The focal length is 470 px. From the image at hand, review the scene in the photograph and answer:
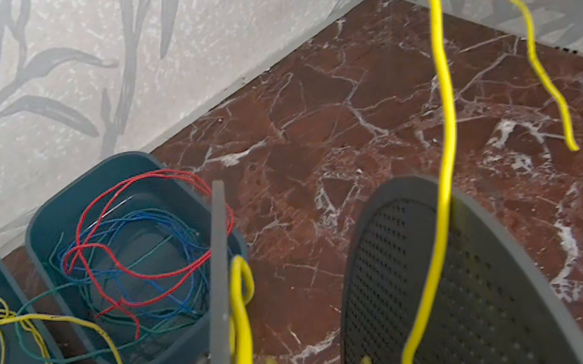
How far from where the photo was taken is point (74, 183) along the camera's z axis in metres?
0.531

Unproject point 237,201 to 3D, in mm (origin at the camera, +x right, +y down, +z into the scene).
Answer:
(-69, 20, 579)

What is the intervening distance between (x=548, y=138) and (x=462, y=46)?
0.648ft

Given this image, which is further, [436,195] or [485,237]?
[436,195]

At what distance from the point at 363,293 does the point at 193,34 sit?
1.829 ft

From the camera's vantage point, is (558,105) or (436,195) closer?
(436,195)

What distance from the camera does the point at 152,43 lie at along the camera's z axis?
24.46 inches

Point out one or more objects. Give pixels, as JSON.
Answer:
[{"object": "yellow cable", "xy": [437, 41]}]

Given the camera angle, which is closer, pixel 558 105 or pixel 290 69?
pixel 558 105

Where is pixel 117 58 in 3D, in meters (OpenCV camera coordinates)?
(-0.233, -0.154, 0.595)

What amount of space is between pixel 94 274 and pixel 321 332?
25.6 centimetres

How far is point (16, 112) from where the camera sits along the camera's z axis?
0.529m

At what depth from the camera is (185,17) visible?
64.0cm

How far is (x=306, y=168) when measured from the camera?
60.4cm

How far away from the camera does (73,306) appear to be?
0.442m

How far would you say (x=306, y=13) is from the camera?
0.818m

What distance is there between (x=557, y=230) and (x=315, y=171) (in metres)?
0.254

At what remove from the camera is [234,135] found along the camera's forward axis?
65.5 centimetres
